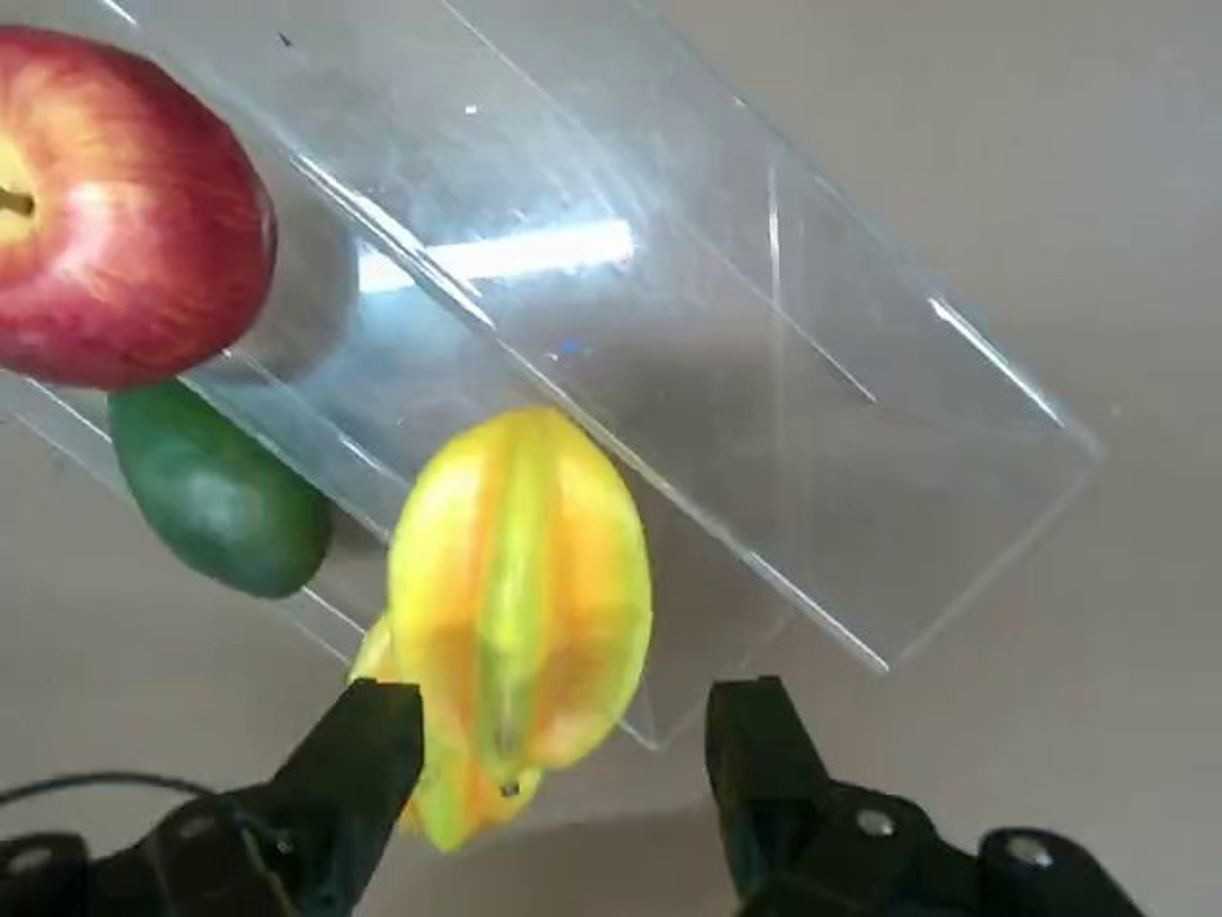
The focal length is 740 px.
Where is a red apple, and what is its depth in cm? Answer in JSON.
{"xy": [138, 220], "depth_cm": 15.4}
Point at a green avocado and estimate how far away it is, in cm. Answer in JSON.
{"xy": [218, 497], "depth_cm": 24.3}
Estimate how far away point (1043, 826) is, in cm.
37.2
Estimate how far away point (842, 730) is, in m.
0.359
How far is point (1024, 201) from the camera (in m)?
0.308
